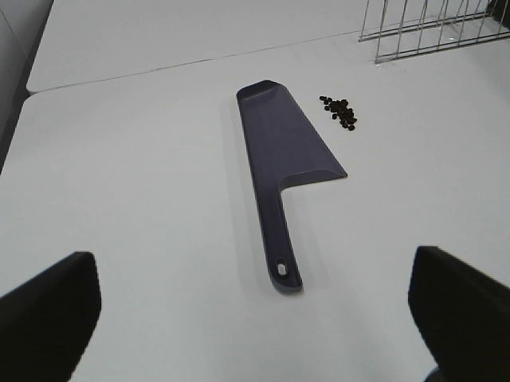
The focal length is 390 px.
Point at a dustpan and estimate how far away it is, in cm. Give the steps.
Pixel: (283, 151)
Edge pixels: (254, 191), (346, 174)
Span in the image = √((346 − 254)² + (191 − 174)²) = 94 px
Real span ≈ 11.9 cm
Depth = focal length × real span / span in the image = 390 × 11.9 / 94 = 49.4 cm
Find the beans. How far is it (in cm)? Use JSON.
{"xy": [339, 112], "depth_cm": 57.9}
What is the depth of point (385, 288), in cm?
39.4
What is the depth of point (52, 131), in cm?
60.0
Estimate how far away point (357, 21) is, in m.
0.748
